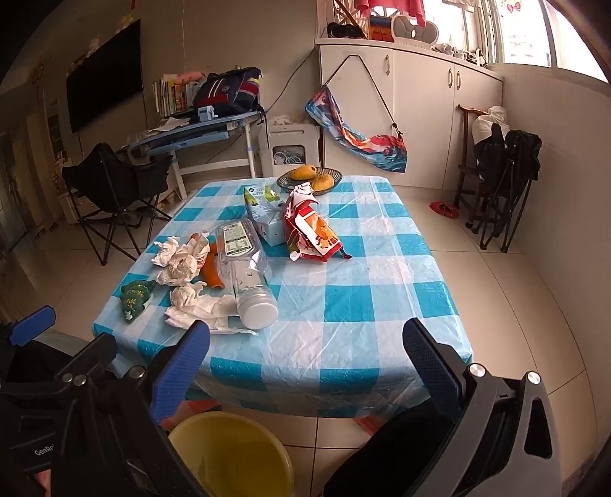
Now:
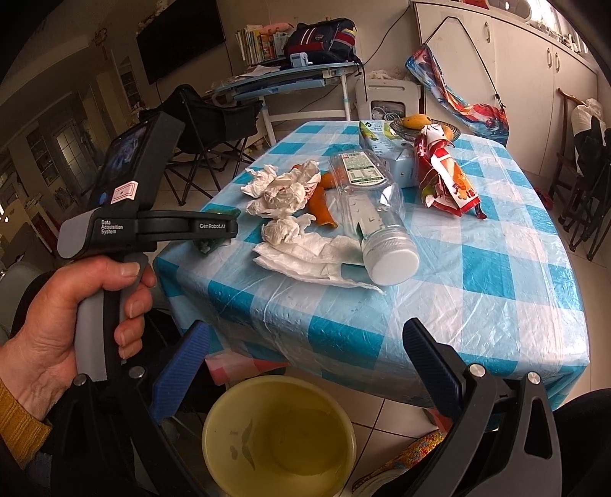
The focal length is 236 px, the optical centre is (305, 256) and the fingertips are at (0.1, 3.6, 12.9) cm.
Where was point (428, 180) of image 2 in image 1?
[292, 238]
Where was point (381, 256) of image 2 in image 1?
[246, 309]
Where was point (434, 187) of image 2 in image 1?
[297, 244]
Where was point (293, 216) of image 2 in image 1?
[190, 283]
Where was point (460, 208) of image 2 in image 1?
[324, 255]
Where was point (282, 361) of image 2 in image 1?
[207, 399]
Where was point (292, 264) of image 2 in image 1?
[193, 321]
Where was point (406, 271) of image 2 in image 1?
[268, 317]
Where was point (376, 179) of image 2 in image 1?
[245, 249]
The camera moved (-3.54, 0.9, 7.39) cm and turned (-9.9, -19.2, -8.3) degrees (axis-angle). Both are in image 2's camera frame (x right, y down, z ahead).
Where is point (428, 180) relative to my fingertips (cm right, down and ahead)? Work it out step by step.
In image 1: (292, 238)
Lens distortion: too large to triangulate
Estimated depth ~ 20.7 cm
Right of the camera ~ 12.5 cm
Down from the camera ~ -7.8 cm
Offset = (right, down, depth) - fingertips = (12.5, -7.8, 20.7) - (0.1, 3.6, 12.9) = (12.4, -11.4, 7.8) cm
If I closed now, would that point be between the fingertips? no
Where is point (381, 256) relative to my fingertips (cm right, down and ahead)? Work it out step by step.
In image 1: (246, 309)
Lens distortion: too large to triangulate
Estimated depth ~ 15.1 cm
Right of the camera = (x - centre x) * depth / focal length = (381 - 305) * 15.1 / 236 = 4.9 cm
Down from the camera = (y - centre y) * depth / focal length = (256 - 256) * 15.1 / 236 = 0.0 cm
Offset = (right, down, depth) - fingertips = (4.9, 0.0, 15.1) - (0.1, 3.6, 12.9) = (4.8, -3.6, 2.2) cm
If I closed now, would that point be between the fingertips? no
